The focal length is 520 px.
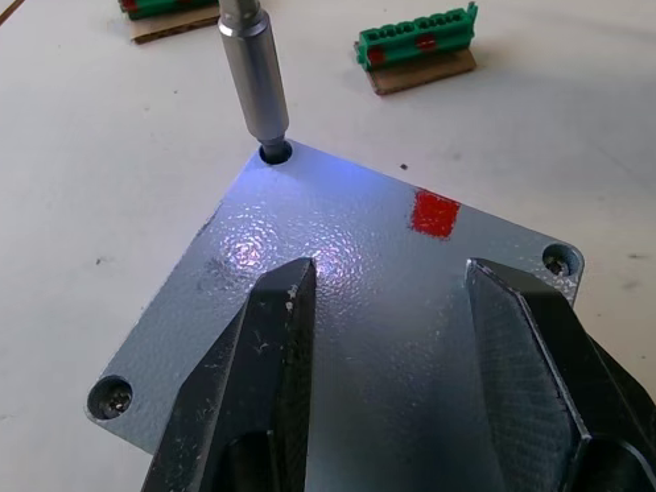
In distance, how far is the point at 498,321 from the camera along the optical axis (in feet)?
0.27

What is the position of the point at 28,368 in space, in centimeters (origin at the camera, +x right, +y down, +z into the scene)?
(-8.6, 3.5, 15.0)

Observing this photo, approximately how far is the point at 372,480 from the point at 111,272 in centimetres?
11.0

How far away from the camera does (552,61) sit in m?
0.21

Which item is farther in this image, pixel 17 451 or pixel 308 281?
pixel 17 451

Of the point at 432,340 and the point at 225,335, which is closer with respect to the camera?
the point at 225,335

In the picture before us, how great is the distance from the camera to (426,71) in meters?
0.20

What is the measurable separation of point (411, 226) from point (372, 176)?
15mm

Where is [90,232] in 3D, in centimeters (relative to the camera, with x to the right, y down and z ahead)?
(-7.7, -0.4, 17.0)

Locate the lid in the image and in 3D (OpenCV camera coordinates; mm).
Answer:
[354, 326], at (5, 16, 104)

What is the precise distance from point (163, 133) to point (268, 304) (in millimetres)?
134

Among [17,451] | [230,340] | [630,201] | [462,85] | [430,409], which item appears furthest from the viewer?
[462,85]

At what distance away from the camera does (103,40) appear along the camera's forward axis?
0.700 feet

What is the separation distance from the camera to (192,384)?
68 millimetres

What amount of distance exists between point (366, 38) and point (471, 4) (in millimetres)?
45

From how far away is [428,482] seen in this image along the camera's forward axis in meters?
0.09

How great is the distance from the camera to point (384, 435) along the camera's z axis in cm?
9.4

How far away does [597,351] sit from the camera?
0.07 m
